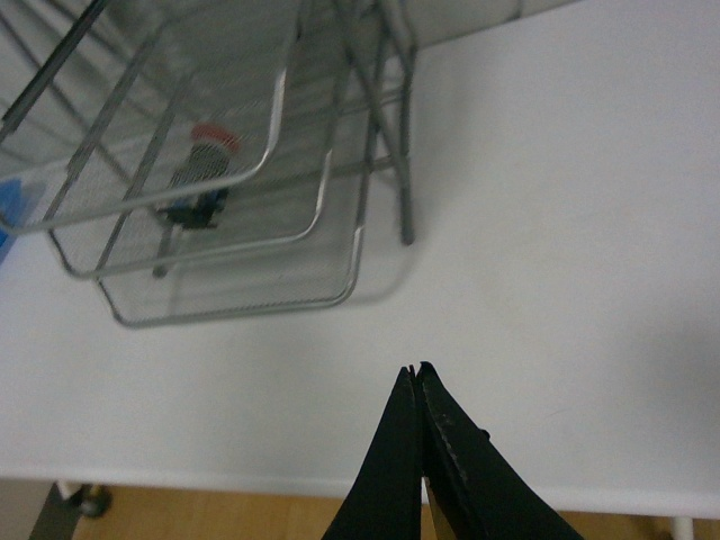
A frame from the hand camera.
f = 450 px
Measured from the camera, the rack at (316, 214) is 29 centimetres away.
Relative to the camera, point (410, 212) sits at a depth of 39 centimetres.
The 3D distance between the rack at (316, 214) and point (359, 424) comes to 15 centimetres.
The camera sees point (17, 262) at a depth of 64 centimetres.
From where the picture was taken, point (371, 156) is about 38 centimetres away.
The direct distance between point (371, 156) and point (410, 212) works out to 6 centimetres.
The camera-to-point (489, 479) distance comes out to 7 centimetres.
